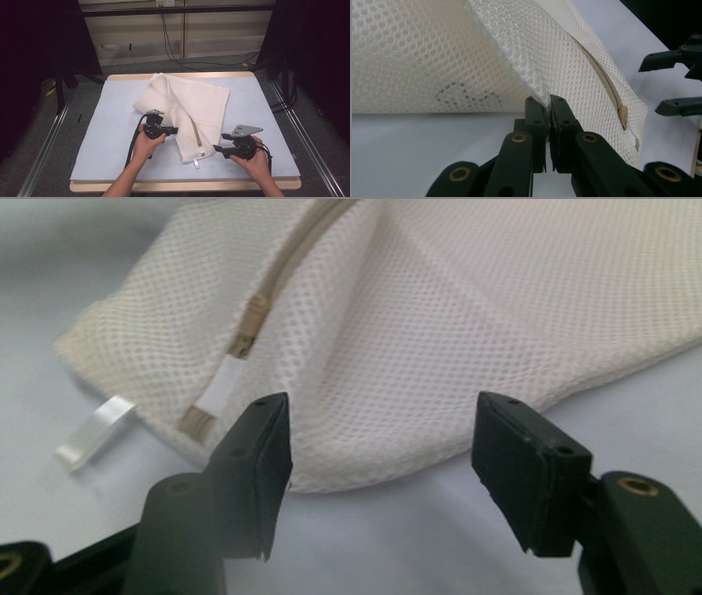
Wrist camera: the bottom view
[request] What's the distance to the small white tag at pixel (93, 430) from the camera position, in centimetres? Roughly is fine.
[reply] About 15 centimetres
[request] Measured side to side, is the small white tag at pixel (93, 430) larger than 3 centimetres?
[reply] No
